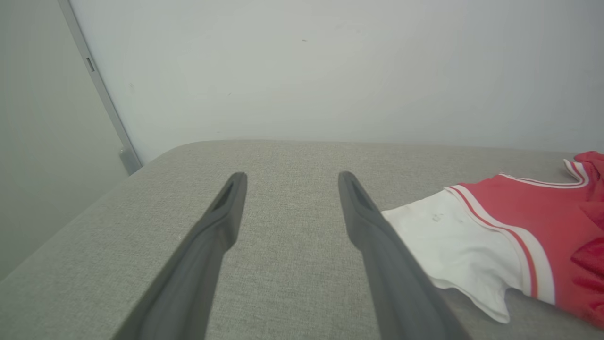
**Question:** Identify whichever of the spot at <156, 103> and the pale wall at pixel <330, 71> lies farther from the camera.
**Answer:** the spot at <156, 103>

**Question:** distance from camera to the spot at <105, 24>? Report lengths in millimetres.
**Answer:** roughly 580 millimetres

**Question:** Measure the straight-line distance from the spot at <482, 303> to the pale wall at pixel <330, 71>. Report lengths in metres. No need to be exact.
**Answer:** roughly 0.50 metres

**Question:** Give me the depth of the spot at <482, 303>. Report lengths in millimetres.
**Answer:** roughly 151 millimetres

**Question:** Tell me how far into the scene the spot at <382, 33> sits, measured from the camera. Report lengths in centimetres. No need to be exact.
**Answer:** roughly 48 centimetres

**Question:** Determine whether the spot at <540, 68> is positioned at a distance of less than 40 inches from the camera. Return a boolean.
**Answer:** true

